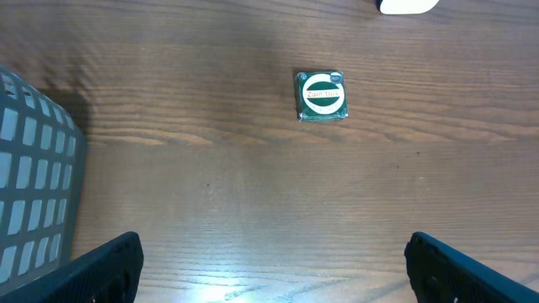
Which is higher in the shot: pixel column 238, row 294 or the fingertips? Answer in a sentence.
In the shot, the fingertips appear higher than pixel column 238, row 294.

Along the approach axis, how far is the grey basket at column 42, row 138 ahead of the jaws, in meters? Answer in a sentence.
The grey basket at column 42, row 138 lies ahead of the gripper tips, along the gripper axis, by 0.16 m.

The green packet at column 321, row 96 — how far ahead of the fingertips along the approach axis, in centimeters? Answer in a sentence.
Looking down the gripper's axis, the fingertips are behind the green packet at column 321, row 96 by 29 cm.

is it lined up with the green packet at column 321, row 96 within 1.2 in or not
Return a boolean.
false

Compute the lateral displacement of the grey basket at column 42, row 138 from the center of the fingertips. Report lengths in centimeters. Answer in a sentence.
For the fingers to line up with the grey basket at column 42, row 138, the hand should shift 21 cm left.

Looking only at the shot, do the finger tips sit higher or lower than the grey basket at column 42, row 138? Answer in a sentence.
In the shot, the finger tips appear lower than the grey basket at column 42, row 138.

